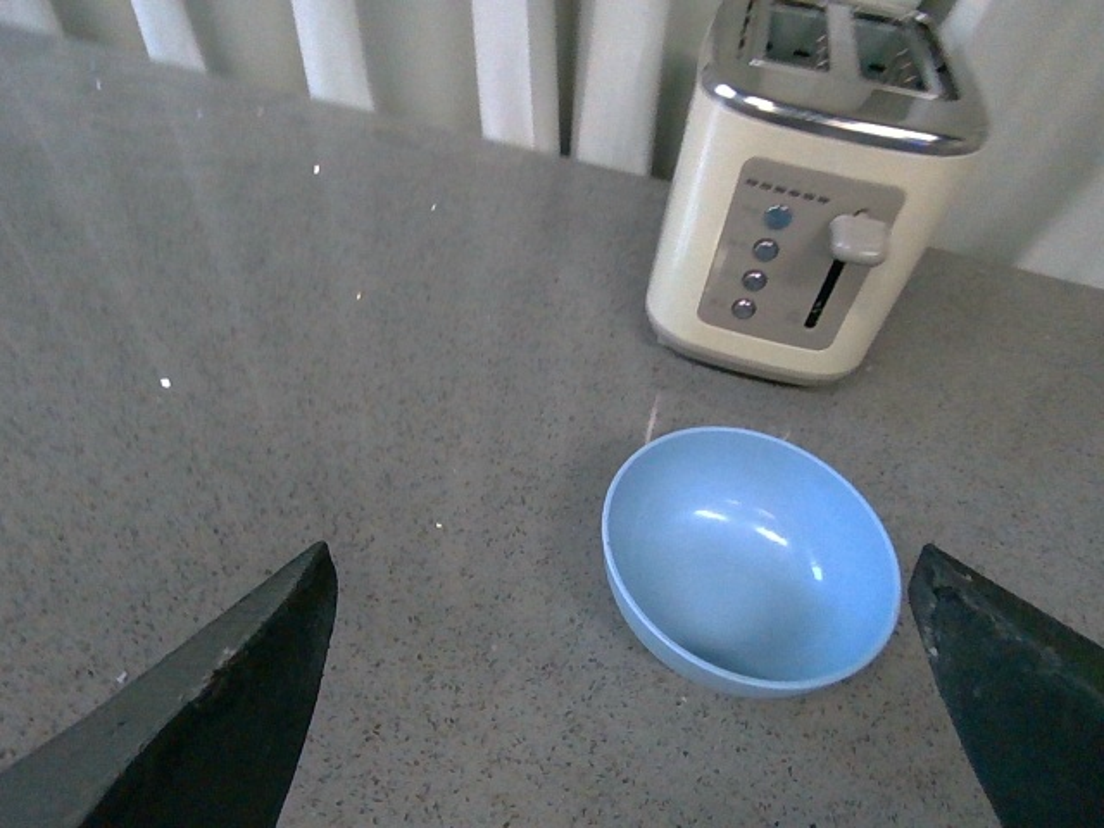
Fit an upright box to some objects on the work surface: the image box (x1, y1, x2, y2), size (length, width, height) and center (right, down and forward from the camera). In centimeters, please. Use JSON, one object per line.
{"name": "light blue bowl", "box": [602, 428, 900, 697], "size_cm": [13.7, 12.7, 5.6], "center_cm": [8.6, 7.6, 32.4]}

